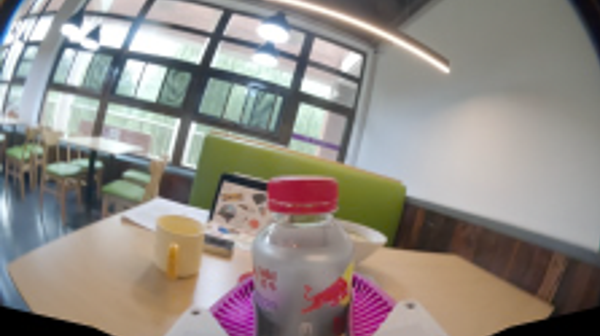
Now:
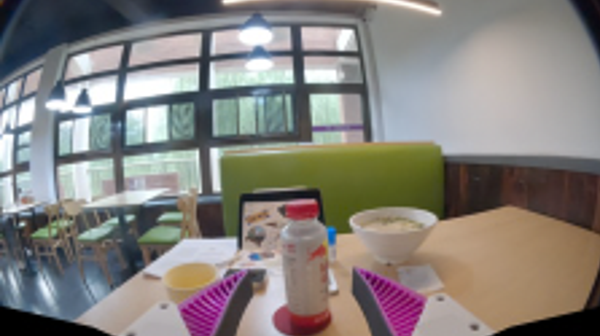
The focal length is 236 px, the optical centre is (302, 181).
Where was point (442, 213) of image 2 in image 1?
[390, 246]
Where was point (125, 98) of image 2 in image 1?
[130, 47]
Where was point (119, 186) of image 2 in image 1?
[96, 131]
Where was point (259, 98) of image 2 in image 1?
[252, 90]
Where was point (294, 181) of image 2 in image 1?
[265, 177]
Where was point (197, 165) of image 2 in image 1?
[174, 134]
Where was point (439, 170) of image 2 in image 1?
[399, 207]
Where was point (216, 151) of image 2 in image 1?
[194, 127]
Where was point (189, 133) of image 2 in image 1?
[177, 101]
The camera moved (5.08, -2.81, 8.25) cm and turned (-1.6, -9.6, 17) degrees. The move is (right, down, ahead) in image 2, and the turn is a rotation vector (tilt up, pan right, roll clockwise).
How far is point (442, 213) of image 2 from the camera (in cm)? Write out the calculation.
Match in image 1: (390, 246)
Lens distortion: too large to triangulate
Estimated depth ~ 128.7 cm
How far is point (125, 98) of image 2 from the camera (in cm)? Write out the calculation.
Match in image 1: (130, 47)
Lens distortion: too large to triangulate
Estimated depth ~ 246.9 cm
